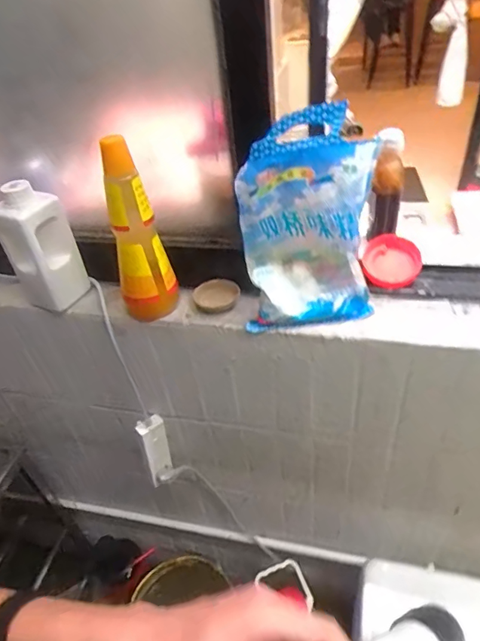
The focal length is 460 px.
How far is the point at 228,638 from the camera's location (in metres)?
0.306

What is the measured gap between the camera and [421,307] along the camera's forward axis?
0.710 m

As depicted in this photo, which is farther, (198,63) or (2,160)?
(2,160)

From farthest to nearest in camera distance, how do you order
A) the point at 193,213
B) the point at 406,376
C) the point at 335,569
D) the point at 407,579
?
the point at 335,569 > the point at 407,579 > the point at 193,213 > the point at 406,376

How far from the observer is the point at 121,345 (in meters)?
0.818

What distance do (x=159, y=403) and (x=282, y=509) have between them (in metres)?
0.408

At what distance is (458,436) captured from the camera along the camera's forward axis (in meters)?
0.756

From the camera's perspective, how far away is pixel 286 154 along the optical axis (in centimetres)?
56.7

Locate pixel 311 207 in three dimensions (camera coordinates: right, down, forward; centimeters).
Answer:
(9.3, -14.7, 60.1)

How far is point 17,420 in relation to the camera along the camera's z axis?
109.5cm

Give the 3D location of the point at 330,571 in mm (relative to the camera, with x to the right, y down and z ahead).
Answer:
(256, 711, 1310)

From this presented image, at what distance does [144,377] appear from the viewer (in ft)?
2.856

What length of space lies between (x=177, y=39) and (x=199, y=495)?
0.947m

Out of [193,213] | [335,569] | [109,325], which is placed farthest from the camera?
[335,569]

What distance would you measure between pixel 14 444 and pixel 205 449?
52.7 centimetres

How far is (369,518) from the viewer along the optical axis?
1004mm

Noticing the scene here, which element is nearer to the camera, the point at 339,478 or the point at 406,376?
the point at 406,376

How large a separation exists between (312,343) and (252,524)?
66.5cm

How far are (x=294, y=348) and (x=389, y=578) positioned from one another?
633 millimetres

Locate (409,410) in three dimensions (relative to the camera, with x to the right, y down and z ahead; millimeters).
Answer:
(278, 148, 756)

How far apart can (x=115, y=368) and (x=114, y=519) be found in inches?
26.85

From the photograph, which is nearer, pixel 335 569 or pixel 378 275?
pixel 378 275

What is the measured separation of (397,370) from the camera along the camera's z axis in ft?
2.289
